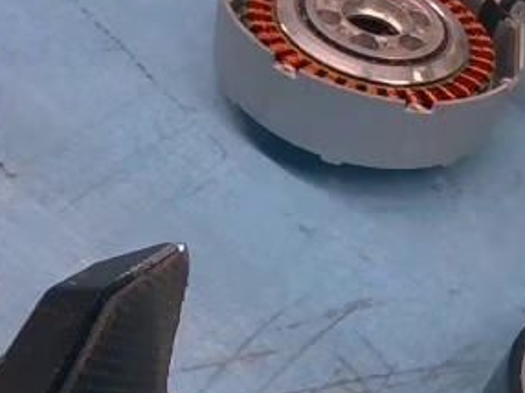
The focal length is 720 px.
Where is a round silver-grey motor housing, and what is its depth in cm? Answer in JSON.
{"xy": [388, 35], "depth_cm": 22.4}
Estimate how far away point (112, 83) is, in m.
0.223
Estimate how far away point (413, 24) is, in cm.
22.5
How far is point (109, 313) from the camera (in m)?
0.076
